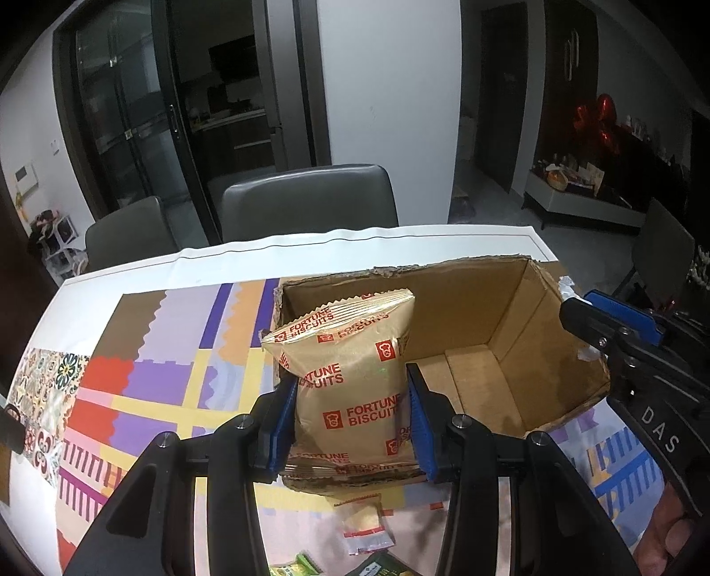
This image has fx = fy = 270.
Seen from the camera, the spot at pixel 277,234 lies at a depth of 0.55 m.
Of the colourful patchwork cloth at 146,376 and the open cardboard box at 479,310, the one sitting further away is the colourful patchwork cloth.
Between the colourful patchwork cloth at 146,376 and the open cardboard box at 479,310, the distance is 0.46 m.
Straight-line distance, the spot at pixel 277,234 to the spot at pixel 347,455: 0.53 m.
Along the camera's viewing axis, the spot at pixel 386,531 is 0.19 m out.
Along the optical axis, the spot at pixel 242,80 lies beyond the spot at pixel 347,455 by 2.23 m.
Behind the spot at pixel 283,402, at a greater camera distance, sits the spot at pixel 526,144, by 1.69 m.
